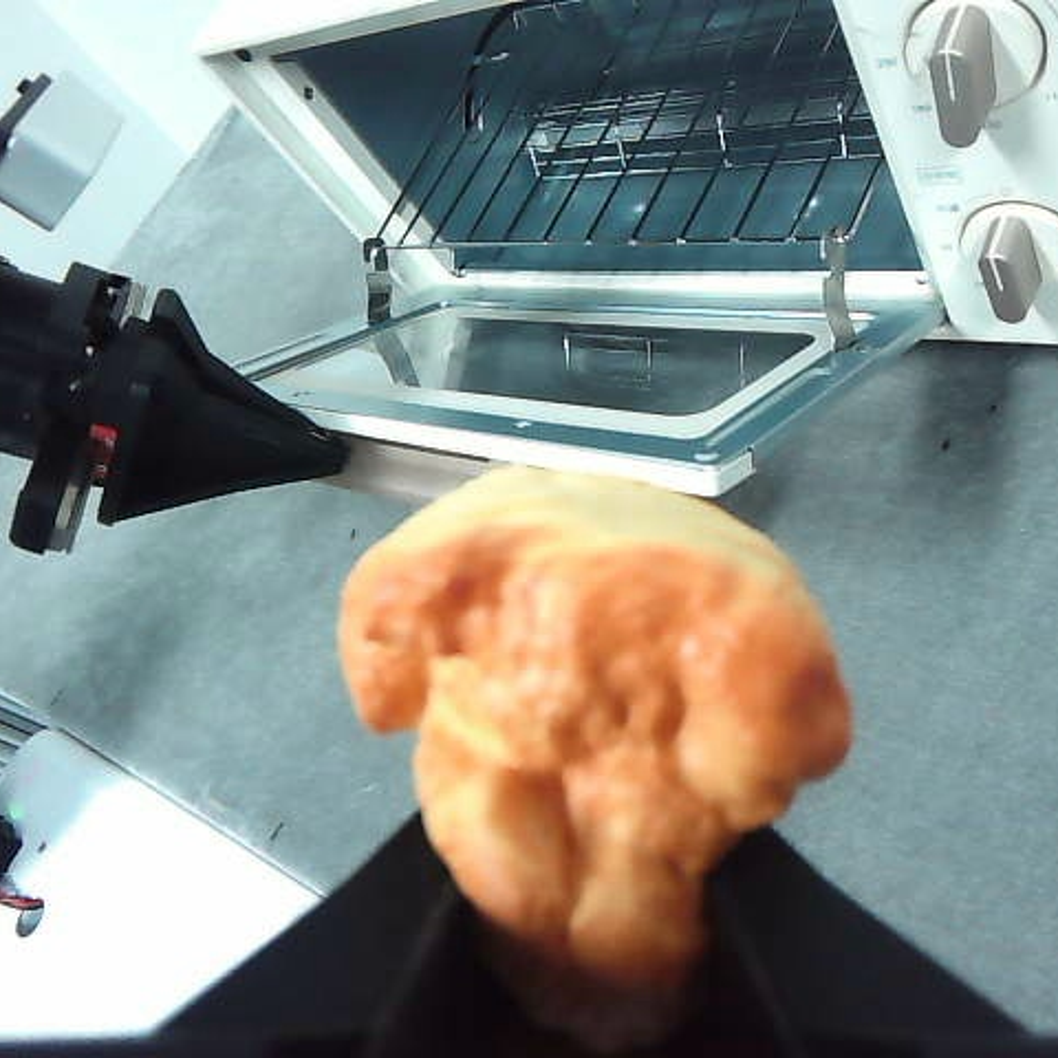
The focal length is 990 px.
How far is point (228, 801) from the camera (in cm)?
47.4
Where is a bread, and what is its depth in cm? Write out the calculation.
Location: (598, 728)
Edge pixels: (428, 834), (824, 619)
Size in pixels = sqrt((824 - 428)^2 + (834 - 619)^2) = 451 px
Actual size: about 3.9 cm
Depth = focal length * actual size / size in pixels = 990 * 3.9 / 451 = 8.6 cm
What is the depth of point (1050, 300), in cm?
33.3
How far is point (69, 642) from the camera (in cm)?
60.7
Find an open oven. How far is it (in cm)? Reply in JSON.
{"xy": [1003, 135], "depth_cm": 28.4}
